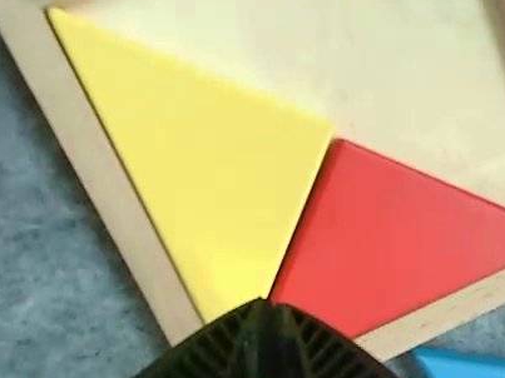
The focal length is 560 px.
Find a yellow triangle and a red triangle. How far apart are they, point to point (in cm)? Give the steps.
Yellow triangle: at (222, 159), depth ≈ 13.2 cm
Red triangle: at (391, 239), depth ≈ 14.2 cm
Gap across the image ≈ 4.5 cm
Depth gap = 14.2 - 13.2 = 1.0 cm
Straight-line distance = √(gap across the image² + depth gap²) = √(4.5² + 1.0²) = 4.6 cm
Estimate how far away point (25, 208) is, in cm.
13.7
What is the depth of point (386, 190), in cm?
14.0
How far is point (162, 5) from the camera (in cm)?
13.2
